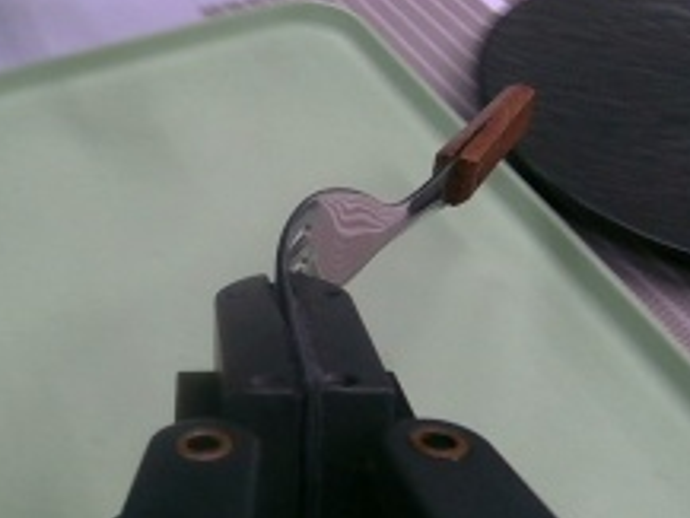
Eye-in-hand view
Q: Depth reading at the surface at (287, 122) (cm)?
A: ~33.2cm
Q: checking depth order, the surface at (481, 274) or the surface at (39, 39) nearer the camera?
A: the surface at (481, 274)
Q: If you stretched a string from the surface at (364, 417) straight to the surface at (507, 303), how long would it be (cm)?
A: ~20.4cm
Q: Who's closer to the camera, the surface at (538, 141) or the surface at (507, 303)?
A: the surface at (507, 303)
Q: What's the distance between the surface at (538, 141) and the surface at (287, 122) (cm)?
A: ~11.1cm
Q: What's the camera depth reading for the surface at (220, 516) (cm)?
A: ~6.0cm
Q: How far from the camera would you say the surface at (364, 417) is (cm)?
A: ~8.1cm
